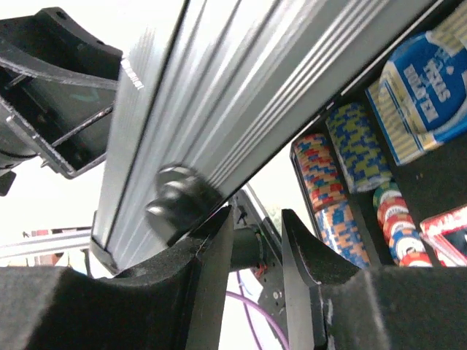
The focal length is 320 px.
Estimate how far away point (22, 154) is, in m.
0.23
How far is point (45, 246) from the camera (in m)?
0.66
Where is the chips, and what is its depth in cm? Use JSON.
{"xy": [324, 172], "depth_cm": 28.5}
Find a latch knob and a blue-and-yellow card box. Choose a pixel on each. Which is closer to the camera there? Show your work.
Latch knob: pixel (179, 197), depth ~ 11.0 cm
Blue-and-yellow card box: pixel (457, 73), depth ~ 18.1 cm
Comparison: 11.0 < 18.1
Answer: latch knob
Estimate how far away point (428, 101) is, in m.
0.20
